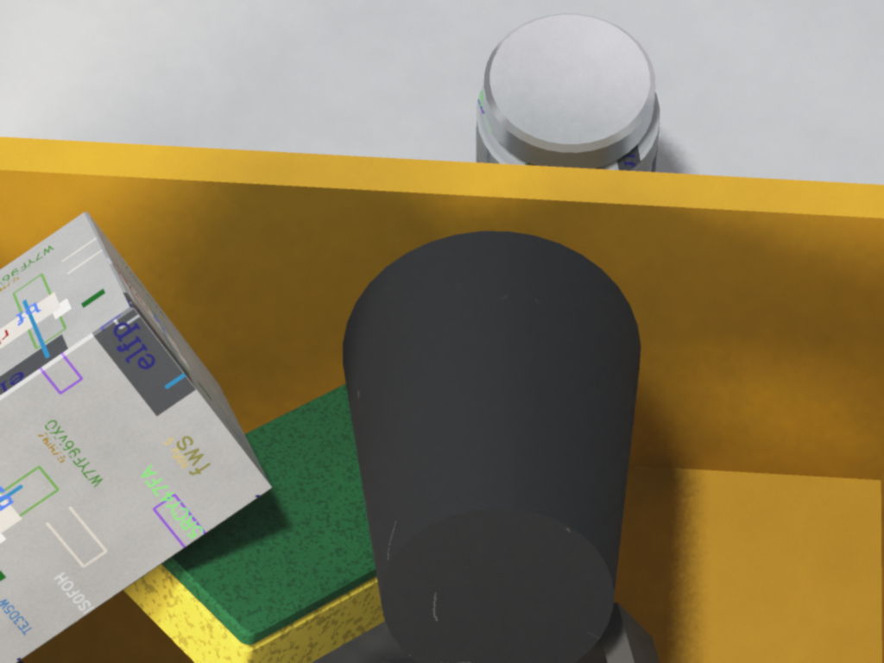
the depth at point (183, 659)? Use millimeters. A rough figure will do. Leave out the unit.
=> 1028
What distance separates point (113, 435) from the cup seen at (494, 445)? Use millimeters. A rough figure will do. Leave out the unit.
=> 110
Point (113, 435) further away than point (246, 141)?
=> No
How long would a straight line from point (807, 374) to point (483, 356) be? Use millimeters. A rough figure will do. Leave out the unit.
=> 196
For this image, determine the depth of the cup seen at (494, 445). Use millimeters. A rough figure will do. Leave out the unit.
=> 816
